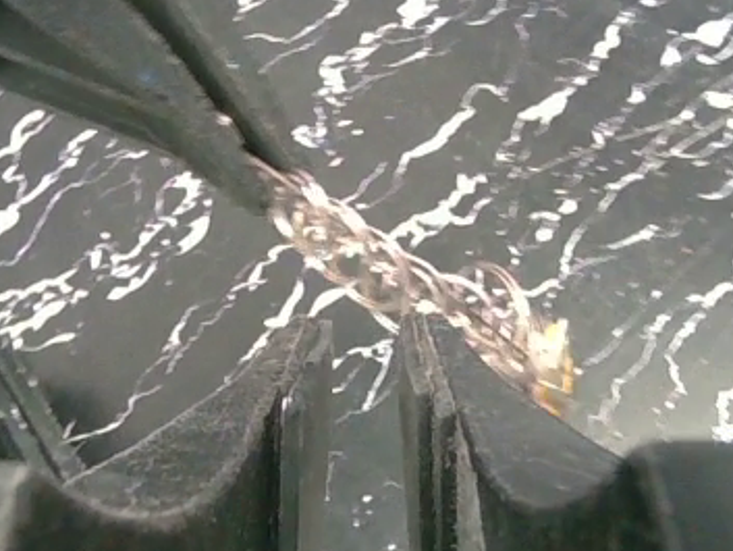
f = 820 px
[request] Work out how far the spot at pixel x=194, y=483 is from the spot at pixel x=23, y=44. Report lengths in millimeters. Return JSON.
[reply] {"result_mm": 141}
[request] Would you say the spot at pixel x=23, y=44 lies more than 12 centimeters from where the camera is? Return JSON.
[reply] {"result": true}
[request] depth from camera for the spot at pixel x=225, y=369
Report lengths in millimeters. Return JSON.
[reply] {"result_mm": 479}
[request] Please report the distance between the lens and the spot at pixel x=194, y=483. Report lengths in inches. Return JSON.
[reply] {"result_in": 2.9}
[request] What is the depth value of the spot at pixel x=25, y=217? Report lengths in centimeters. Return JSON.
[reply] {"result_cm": 56.3}
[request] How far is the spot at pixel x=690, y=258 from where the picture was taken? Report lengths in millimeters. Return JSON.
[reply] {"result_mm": 433}
